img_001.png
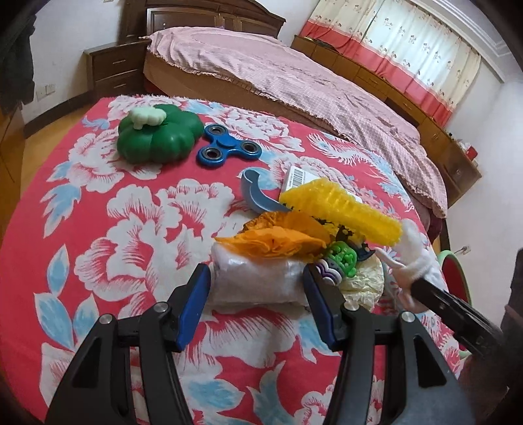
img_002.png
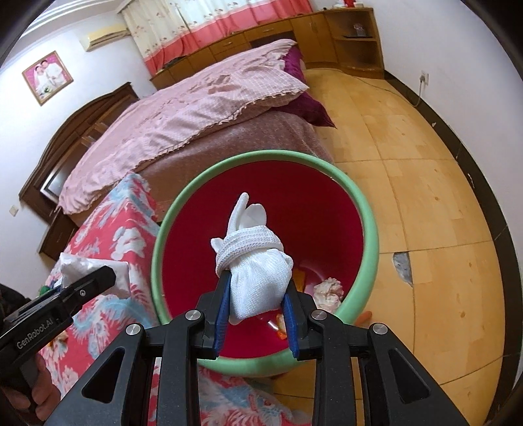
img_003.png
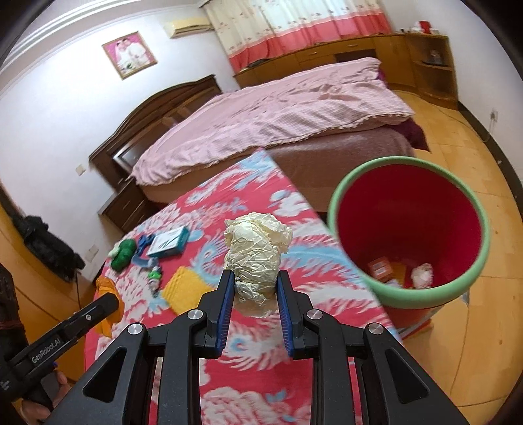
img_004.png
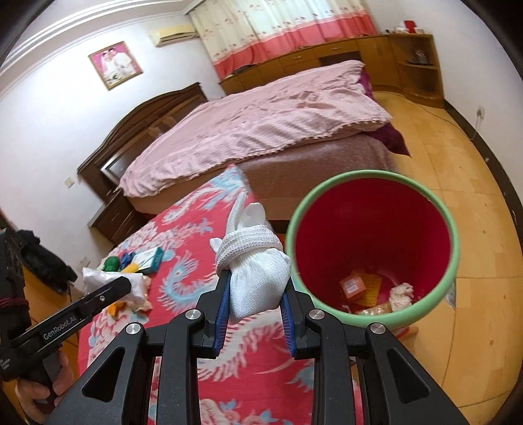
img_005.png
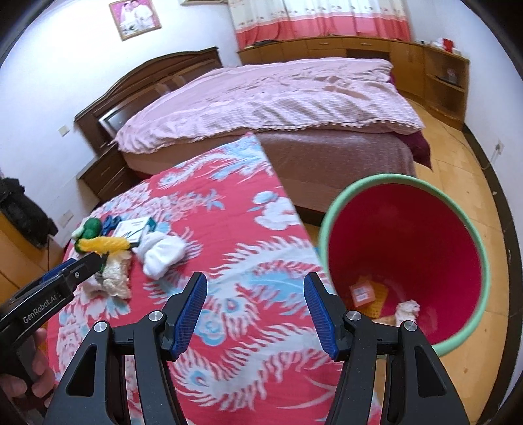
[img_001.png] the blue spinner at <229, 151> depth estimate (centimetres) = 19.8
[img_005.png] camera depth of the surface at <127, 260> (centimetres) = 23.8
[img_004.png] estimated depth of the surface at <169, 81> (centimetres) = 206.1
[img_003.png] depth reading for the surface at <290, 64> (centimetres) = 219.8
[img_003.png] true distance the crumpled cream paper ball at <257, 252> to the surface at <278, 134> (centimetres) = 68.5
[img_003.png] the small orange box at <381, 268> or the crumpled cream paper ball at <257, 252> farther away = small orange box
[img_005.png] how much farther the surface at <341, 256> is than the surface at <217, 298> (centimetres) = 12.2
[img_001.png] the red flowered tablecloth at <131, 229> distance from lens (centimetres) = 12.7
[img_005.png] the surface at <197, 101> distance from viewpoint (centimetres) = 121.2
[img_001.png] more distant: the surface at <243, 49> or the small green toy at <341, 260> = surface at <243, 49>
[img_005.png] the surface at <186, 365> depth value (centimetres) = 14.6
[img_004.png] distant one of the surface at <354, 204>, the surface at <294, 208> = surface at <294, 208>
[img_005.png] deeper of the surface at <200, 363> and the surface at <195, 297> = surface at <200, 363>
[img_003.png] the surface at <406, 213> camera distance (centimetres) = 30.4
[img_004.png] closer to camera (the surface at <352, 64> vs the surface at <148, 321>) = surface at <148, 321>
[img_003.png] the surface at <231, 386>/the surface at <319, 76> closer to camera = surface at <231, 386>
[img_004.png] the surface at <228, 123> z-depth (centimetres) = 118.7
